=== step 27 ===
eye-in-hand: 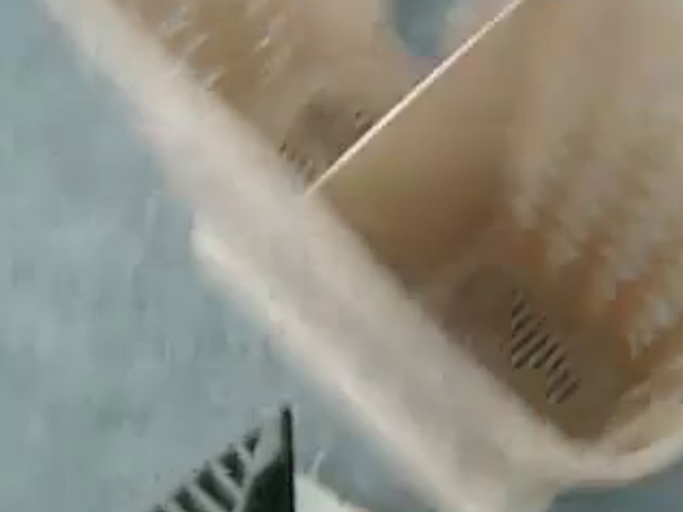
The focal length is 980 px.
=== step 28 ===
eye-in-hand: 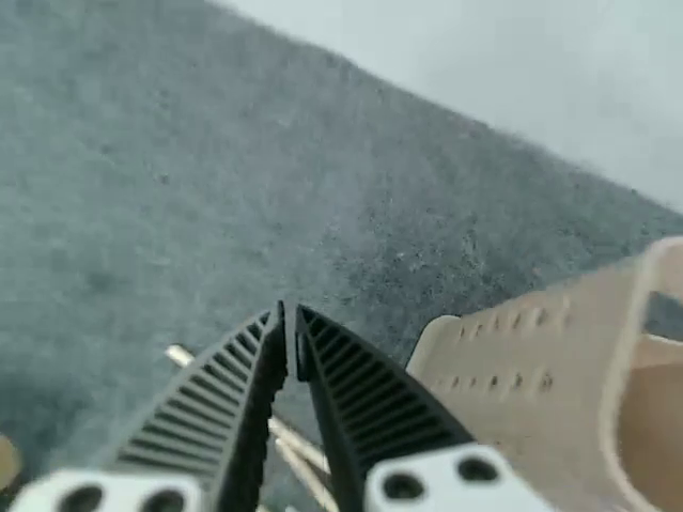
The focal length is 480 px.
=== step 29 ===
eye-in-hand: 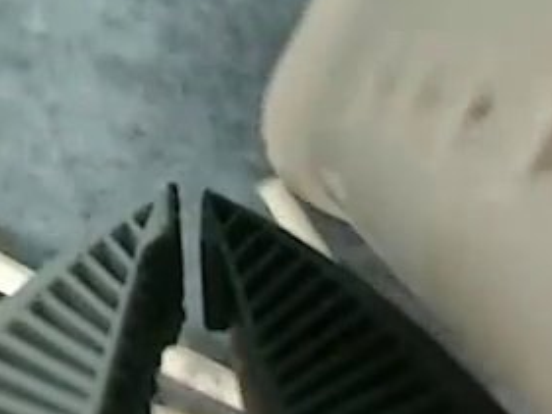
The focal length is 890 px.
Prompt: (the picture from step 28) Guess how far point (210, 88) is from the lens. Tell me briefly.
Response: Roughly 27.7 cm from the viewpoint.

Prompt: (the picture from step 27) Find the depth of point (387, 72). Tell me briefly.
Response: 30.6 cm.

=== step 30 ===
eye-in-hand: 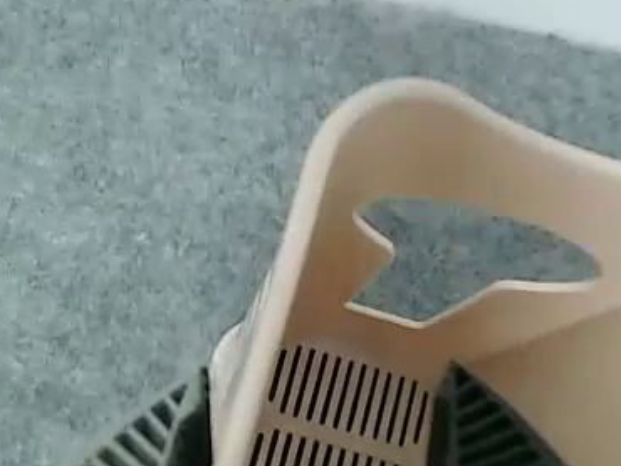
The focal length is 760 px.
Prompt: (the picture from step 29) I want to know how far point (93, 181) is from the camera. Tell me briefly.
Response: Approximately 16.9 cm.

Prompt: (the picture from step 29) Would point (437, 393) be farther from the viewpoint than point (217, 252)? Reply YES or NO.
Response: NO

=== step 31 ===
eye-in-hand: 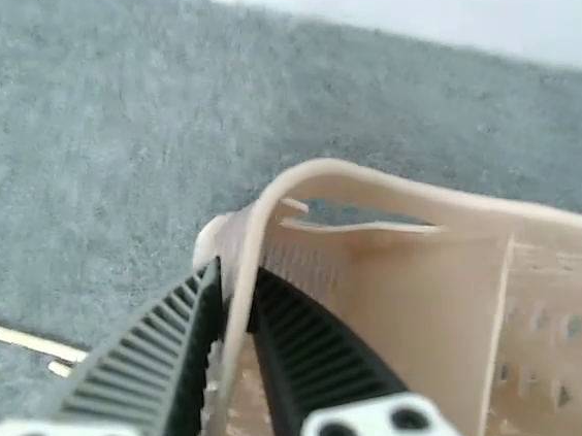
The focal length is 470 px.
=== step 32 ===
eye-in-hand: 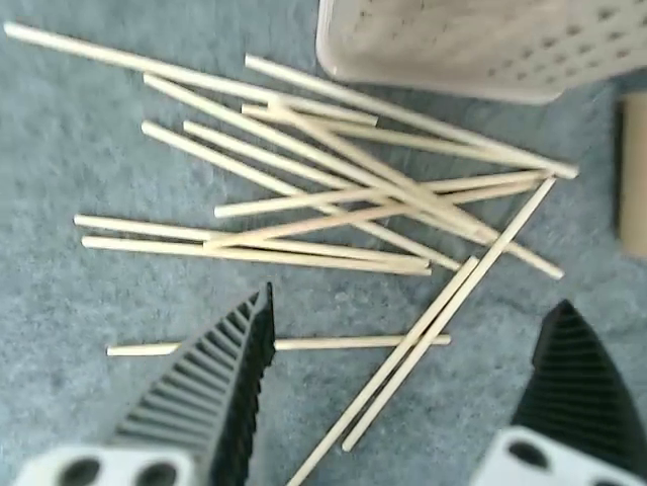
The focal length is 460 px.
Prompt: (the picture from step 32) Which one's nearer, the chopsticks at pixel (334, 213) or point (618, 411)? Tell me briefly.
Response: Point (618, 411), I think.

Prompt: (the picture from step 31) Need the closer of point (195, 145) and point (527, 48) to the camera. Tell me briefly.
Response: I'd say point (195, 145).

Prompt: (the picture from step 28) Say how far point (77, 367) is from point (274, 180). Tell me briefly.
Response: It's about 13.7 cm.

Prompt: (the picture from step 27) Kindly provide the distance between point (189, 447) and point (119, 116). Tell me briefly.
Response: That's roughly 10.4 cm.

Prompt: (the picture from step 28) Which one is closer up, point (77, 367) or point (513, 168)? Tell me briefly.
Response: Point (77, 367) is closer.

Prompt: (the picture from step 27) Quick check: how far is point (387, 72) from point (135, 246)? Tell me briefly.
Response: I'd say 9.3 cm.

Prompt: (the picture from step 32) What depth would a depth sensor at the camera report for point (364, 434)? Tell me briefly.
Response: That's 26.7 cm.

